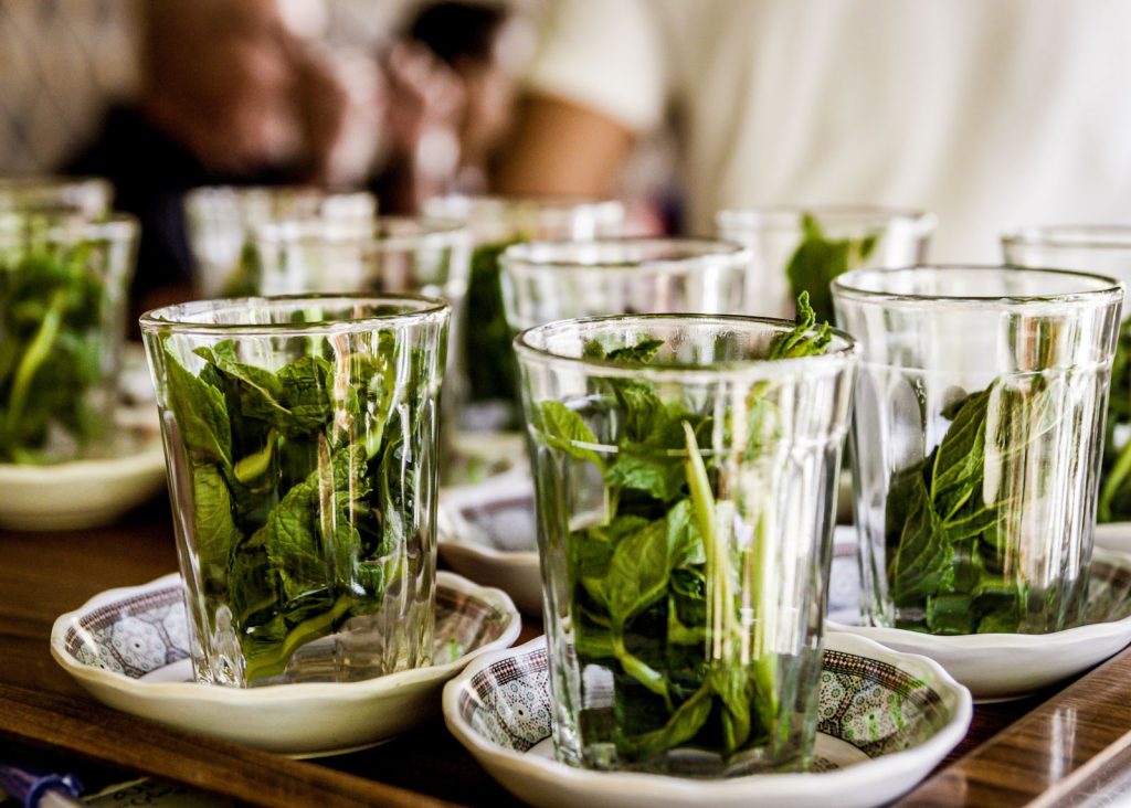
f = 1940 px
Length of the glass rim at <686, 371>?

2.8 in

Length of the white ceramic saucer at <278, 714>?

4.1 in

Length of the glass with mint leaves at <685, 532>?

3.8 in

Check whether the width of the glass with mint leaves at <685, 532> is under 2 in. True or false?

false

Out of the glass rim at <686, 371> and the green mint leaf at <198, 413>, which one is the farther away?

the green mint leaf

